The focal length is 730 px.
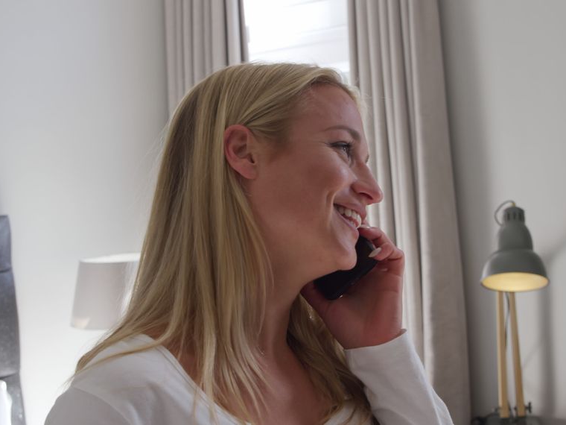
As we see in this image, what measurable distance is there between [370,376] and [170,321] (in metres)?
0.34

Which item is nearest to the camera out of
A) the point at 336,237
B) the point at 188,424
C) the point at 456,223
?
the point at 188,424

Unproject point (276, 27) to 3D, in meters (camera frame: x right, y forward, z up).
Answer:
(-0.03, 3.13, 0.79)

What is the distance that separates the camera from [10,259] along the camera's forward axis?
7.72ft

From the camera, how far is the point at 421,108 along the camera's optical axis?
2619 mm

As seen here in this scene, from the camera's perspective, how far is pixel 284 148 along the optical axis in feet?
3.52

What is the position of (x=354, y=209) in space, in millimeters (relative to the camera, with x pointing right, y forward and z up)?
(108, 1104, 5)

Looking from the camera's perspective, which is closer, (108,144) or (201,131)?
(201,131)

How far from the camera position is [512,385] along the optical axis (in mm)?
2558

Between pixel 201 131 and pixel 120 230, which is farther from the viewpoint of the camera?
pixel 120 230

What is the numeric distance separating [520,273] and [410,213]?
0.60 m

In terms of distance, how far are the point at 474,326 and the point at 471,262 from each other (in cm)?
23

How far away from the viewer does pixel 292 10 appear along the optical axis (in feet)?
10.1

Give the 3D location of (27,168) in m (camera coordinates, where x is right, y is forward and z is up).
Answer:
(-0.89, 2.55, 0.15)

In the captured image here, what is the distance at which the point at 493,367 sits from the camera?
2612 millimetres

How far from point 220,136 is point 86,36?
2.04 meters

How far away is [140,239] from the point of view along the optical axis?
3052mm

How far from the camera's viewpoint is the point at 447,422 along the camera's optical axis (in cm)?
117

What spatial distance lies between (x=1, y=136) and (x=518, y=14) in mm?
1837

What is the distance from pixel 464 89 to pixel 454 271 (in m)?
0.67

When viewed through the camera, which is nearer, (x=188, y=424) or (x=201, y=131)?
(x=188, y=424)

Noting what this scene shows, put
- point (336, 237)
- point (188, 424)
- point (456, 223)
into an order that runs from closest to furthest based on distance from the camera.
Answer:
point (188, 424) < point (336, 237) < point (456, 223)

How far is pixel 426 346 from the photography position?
2597 mm
